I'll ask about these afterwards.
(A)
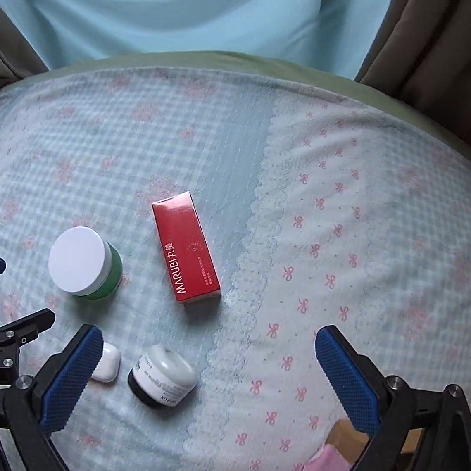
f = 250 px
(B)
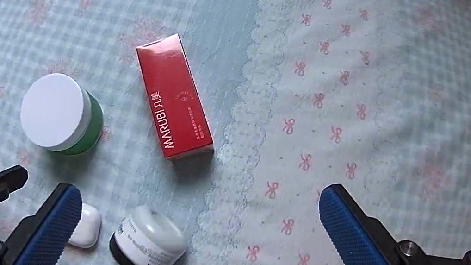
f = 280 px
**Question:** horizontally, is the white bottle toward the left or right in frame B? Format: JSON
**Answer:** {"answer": "left"}

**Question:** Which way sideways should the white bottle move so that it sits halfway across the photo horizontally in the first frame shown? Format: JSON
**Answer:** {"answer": "right"}

